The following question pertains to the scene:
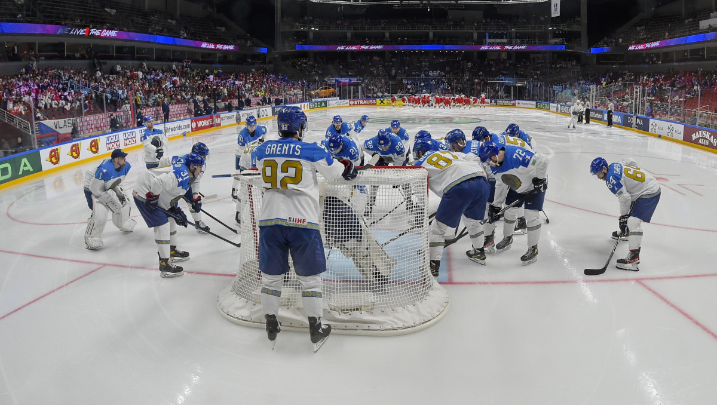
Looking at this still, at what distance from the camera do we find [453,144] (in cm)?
664

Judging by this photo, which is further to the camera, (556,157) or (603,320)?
(556,157)

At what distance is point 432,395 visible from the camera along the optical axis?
12.5 ft

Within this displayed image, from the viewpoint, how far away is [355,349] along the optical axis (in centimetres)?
448

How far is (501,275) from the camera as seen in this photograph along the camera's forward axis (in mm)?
6164

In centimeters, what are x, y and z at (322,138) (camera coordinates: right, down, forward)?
(-139, -251, 2003)

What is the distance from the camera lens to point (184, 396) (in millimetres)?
3811

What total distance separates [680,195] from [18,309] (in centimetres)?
1117

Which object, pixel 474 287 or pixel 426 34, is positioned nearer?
pixel 474 287

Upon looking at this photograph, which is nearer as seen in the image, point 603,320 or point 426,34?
point 603,320

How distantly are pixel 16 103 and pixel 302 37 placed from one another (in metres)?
38.4

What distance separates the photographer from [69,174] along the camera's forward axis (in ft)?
43.8

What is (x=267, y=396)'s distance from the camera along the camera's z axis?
150 inches

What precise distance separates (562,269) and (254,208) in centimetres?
384

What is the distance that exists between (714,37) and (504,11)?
81.6 ft

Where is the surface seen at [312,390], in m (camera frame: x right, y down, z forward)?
(-0.35, 1.42, 3.88)

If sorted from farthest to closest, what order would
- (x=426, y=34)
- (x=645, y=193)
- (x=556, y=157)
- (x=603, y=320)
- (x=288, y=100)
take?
1. (x=426, y=34)
2. (x=288, y=100)
3. (x=556, y=157)
4. (x=645, y=193)
5. (x=603, y=320)

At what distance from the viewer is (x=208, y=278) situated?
6180 mm

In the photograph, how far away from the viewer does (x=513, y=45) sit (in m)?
48.5

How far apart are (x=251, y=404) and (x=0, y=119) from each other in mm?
12538

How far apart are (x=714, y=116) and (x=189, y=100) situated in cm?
2241

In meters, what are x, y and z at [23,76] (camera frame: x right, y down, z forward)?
(-13.64, -5.11, 20.84)

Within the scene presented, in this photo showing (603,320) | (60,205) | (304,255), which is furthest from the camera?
(60,205)
